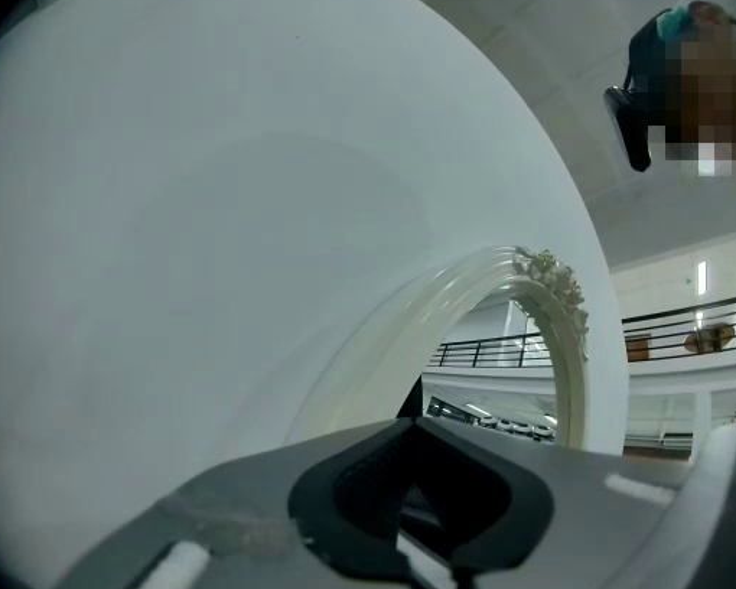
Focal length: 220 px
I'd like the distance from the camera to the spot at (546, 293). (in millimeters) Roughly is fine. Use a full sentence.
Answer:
In this image, the depth of the spot at (546, 293) is roughly 276 millimeters.
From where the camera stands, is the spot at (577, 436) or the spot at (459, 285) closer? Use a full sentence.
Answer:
The nearer to the camera, of the spot at (577, 436) and the spot at (459, 285), is the spot at (459, 285).
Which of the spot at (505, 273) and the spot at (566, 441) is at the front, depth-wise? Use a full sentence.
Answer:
Of the spot at (505, 273) and the spot at (566, 441), the camera is closer to the spot at (505, 273).
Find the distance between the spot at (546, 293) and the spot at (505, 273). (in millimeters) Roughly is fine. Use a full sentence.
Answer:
The vector from the spot at (546, 293) to the spot at (505, 273) has a length of 127 millimeters.
